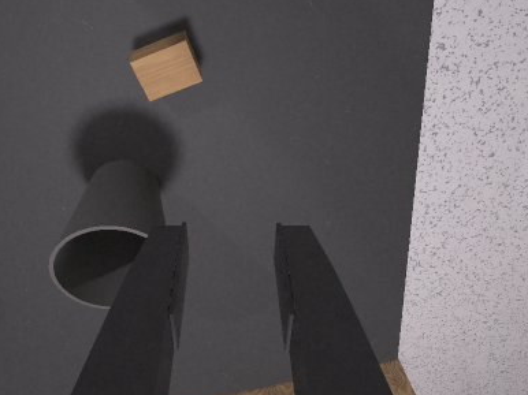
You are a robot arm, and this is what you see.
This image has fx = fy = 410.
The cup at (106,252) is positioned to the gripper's left.
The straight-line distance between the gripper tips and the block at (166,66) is 8.0 inches.
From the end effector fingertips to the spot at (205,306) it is 15.4 inches.
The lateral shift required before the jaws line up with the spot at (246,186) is 0.6 inches right.
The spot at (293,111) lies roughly 9.8 inches from the fingertips.
